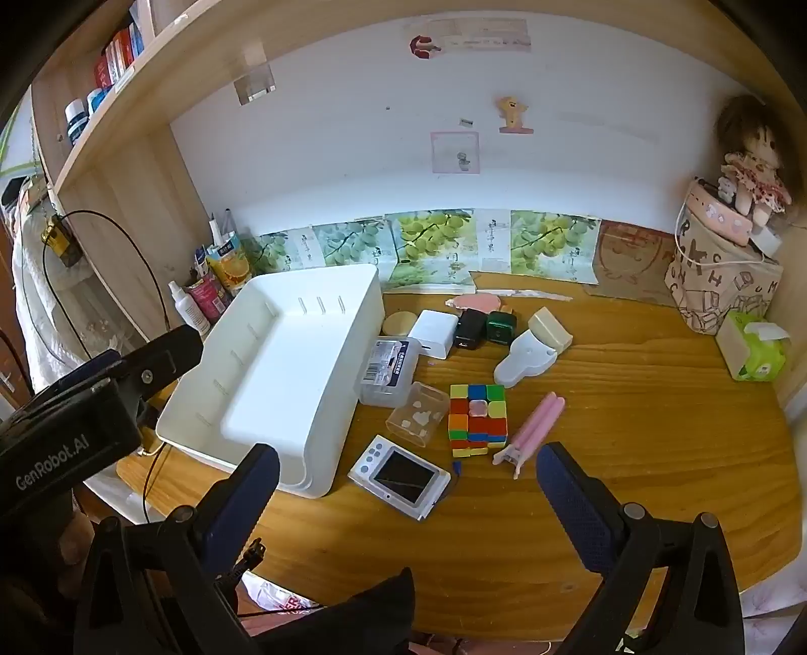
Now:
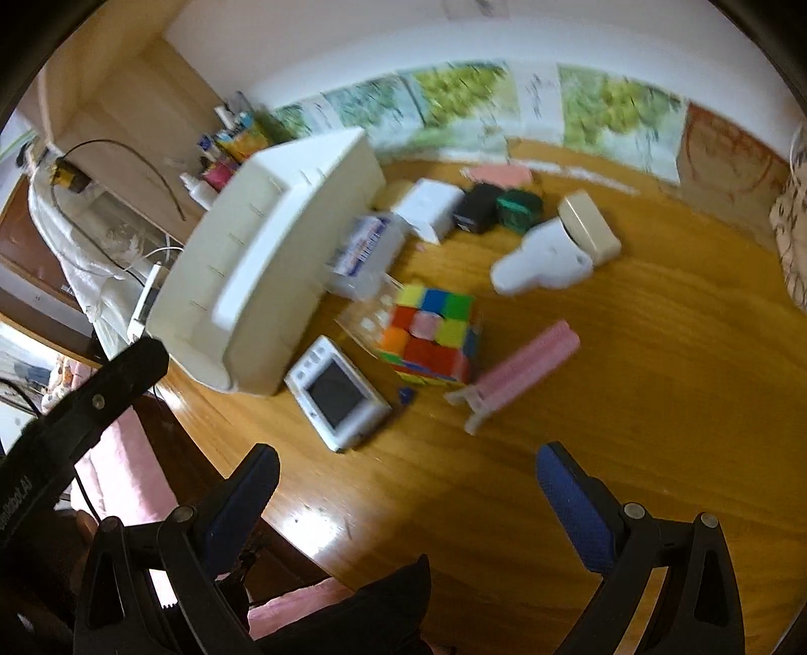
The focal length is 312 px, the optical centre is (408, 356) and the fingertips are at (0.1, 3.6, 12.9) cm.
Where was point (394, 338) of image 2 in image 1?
[458, 420]
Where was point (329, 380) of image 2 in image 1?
[395, 466]
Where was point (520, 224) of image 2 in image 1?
[503, 337]
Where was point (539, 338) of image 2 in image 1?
[540, 406]
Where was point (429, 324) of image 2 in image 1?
[481, 407]
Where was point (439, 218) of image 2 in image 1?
[447, 338]
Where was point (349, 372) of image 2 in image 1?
[413, 457]
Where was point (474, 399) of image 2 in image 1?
[514, 453]
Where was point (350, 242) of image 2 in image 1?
[379, 360]
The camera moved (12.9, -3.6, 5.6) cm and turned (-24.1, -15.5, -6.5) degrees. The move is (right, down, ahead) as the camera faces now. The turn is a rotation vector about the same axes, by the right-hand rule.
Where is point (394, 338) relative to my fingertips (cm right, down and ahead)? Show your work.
Match in image 1: (458, 420)
Lens distortion: small
Corrected for the turn = (458, 420) rotated by (24.1, 15.5, 6.5) degrees = (551, 297)
Shift in x = 551 − 394 = 157 px
Pixels from centre = 551 − 408 = 143 px
Depth = (focal length × move right − pixels from centre × move ahead) ÷ shift = (312 × 12.9 − 143 × 5.6) ÷ 157 = (4024.8 − 800.8) ÷ 157 = 3224 ÷ 157 = 20.5 cm
Right of the camera = (x − centre x) × depth ÷ focal length = (394 − 408) × 20.5 ÷ 312 = -0.9 cm
Down from the camera = (y − centre y) × depth ÷ focal length = (338 − 356) × 20.5 ÷ 312 = -1.2 cm
From the fingertips = (right, down, depth) − fingertips = (-0.9, -1.2, 20.5) − (0.1, 3.6, 12.9) = (-1.0, -4.8, 7.6) cm
Would the fingertips close on that exact spot? no
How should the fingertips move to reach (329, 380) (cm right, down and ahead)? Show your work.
Match in image 1: (395, 466)
Lens distortion: small
Corrected for the turn = (395, 466) rotated by (24.1, 15.5, 6.5) degrees = (475, 334)
Shift in x = 475 − 329 = 146 px
Pixels from centre = 475 − 408 = 67 px
Depth = (focal length × move right − pixels from centre × move ahead) ÷ shift = (312 × 12.9 − 67 × 5.6) ÷ 146 = (4024.8 − 375.2) ÷ 146 = 3649.6 ÷ 146 = 25.0 cm
Right of the camera ≈ -6.5 cm
Down from the camera ≈ 2.0 cm
From the fingertips = (right, down, depth) − fingertips = (-6.5, 2.0, 25.0) − (0.1, 3.6, 12.9) = (-6.6, -1.6, 12.1) cm
Would the fingertips close on that exact spot? no
